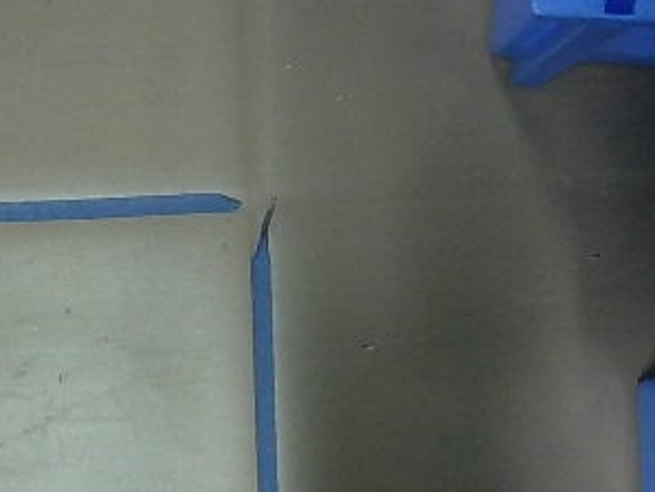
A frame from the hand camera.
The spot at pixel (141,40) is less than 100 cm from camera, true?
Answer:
yes
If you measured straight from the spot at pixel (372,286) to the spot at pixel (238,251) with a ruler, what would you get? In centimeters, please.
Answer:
6.7 cm
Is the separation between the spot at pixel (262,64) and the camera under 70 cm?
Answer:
yes
